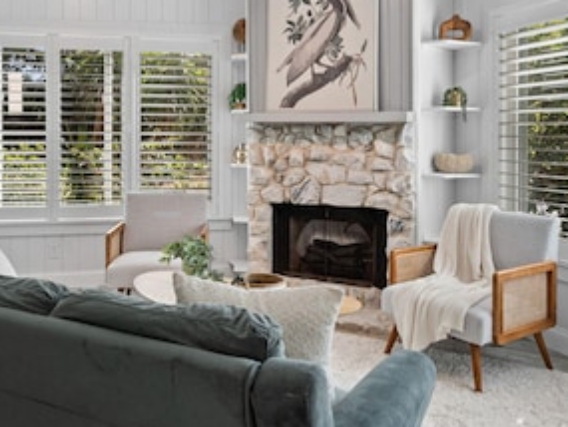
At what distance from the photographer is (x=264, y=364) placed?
5.63 feet

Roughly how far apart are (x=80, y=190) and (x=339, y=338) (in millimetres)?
2636

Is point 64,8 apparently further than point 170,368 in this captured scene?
Yes

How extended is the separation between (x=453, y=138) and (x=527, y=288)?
5.61 feet

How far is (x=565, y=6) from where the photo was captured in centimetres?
442

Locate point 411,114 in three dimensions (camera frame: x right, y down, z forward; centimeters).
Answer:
(88, -70, 495)

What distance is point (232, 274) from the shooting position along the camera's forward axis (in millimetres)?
4565

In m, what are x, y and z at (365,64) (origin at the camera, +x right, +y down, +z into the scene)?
(0.58, -1.08, 5.10)

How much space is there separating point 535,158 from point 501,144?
344mm

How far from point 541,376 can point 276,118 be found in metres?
2.51

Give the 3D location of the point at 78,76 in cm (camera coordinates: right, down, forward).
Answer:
(-180, -119, 590)

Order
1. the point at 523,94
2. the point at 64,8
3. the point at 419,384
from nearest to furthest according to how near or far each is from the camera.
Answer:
the point at 419,384 < the point at 523,94 < the point at 64,8

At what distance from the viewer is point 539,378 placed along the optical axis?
13.6ft

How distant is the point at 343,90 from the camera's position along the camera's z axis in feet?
17.0

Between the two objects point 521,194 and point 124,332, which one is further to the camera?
point 521,194

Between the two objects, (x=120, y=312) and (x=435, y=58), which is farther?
(x=435, y=58)

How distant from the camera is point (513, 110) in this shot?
4.92 m

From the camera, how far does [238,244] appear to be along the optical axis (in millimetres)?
6387

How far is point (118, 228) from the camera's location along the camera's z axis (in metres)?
5.22

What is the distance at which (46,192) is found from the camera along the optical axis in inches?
231

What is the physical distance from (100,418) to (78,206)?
4.32 meters

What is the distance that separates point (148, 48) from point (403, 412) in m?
4.79

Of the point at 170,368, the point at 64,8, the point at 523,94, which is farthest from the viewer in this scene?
the point at 64,8
